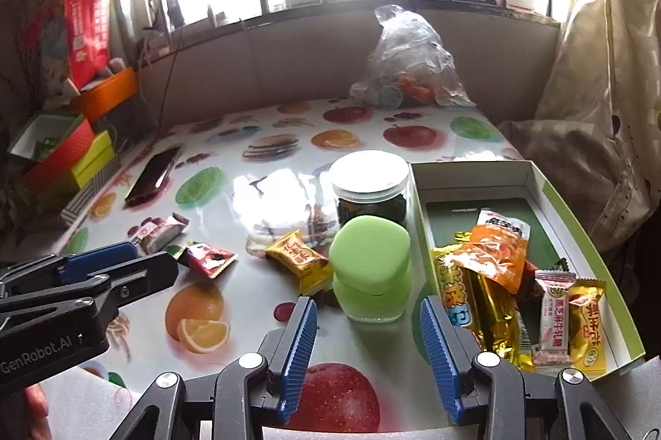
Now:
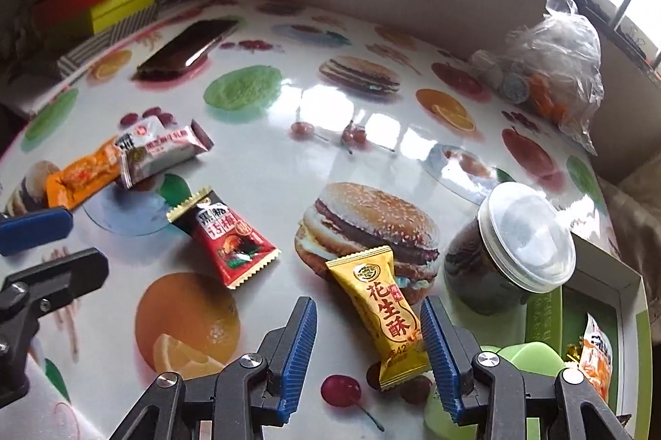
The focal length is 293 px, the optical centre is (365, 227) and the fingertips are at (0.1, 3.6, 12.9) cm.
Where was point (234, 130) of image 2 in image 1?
[200, 210]
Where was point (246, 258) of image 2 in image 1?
[218, 262]
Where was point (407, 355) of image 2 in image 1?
[312, 271]
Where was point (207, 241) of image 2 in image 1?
[196, 261]
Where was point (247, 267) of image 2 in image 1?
[220, 266]
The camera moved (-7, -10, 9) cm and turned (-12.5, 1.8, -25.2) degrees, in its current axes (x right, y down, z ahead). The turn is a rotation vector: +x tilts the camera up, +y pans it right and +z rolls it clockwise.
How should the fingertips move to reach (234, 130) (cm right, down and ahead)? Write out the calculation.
Match in image 1: (200, 210)
Lens distortion: too large to triangulate
Depth by eye ≈ 21.2 cm
Right of the camera ≈ -10.7 cm
Down from the camera ≈ -7.9 cm
From the fingertips = (right, down, depth) - fingertips = (-10.7, -7.9, 21.2) - (0.1, 3.6, 12.9) = (-10.8, -11.5, 8.3) cm
Would the fingertips close on that exact spot? no
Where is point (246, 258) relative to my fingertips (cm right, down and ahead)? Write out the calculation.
Match in image 1: (218, 262)
Lens distortion: significant, but it mostly cancels in the depth
Without the rotation = (218, 262) rotated by (12.5, -1.8, 25.2) degrees = (216, 129)
Shift in y = 129 - 258 = -129 px
Pixels from centre = 129 - 227 = -98 px
Depth = (focal length · move down - pixels from centre · move ahead) / shift = (293 · (-10) - (-98) · 9) / (-129) = (-2930 - (-882)) / (-129) = -2048 / (-129) = 15.9 cm
Right of the camera ≈ -6.9 cm
Down from the camera ≈ 1.8 cm
From the fingertips = (right, down, depth) - fingertips = (-6.9, 1.8, 15.9) - (0.1, 3.6, 12.9) = (-7.0, -1.8, 3.0) cm
Would the fingertips close on that exact spot? no
